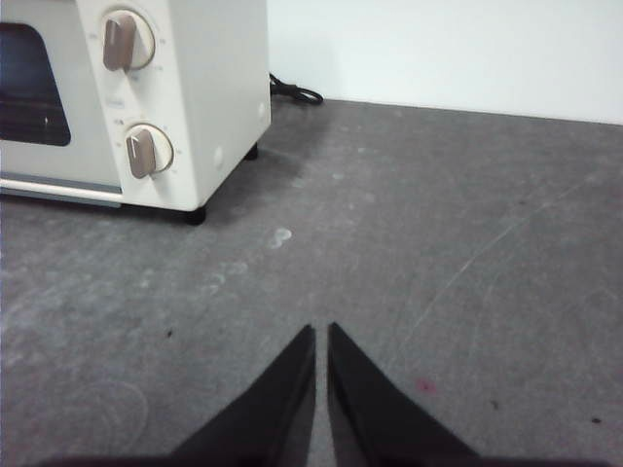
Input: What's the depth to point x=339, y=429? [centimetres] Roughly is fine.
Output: 10 centimetres
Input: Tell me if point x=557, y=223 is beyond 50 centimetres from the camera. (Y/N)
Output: N
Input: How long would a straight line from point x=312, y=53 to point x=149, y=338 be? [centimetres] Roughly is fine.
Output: 52 centimetres
